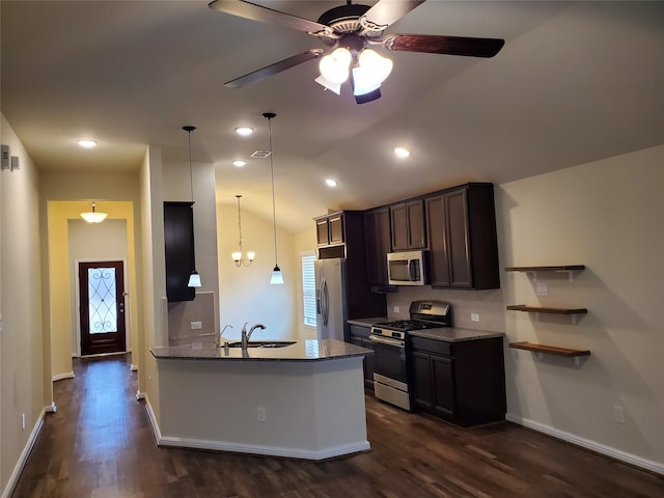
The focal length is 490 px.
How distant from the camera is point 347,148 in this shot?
17.9 ft

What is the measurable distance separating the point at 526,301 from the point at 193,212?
363cm

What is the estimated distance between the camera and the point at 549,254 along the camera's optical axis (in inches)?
172

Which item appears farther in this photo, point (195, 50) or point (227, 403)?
point (227, 403)

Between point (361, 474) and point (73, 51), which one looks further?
point (361, 474)

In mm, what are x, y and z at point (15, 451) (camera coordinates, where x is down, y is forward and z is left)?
(1593, 3869, 2490)

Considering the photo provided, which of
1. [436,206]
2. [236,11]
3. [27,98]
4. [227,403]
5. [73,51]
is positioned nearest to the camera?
[236,11]

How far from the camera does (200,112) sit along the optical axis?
13.1ft

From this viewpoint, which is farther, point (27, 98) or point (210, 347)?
point (210, 347)

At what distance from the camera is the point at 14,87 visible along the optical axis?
131 inches

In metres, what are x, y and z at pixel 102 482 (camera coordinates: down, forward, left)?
(1.79, 3.77, 1.76)

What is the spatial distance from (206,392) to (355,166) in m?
3.01

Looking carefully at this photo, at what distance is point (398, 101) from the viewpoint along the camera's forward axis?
13.2 ft

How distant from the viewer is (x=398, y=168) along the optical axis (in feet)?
17.8

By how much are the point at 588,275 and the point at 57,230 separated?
8.08 meters

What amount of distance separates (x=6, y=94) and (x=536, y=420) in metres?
5.04

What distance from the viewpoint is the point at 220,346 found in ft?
15.4

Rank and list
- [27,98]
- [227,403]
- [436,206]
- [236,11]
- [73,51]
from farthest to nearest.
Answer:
[436,206] → [227,403] → [27,98] → [73,51] → [236,11]

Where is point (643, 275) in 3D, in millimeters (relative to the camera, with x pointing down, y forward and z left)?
(193, 3586, -2270)

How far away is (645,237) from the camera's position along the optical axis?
3566mm

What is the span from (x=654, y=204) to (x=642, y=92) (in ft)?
2.80

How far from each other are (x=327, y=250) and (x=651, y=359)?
457 centimetres

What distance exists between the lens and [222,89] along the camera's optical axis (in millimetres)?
3547
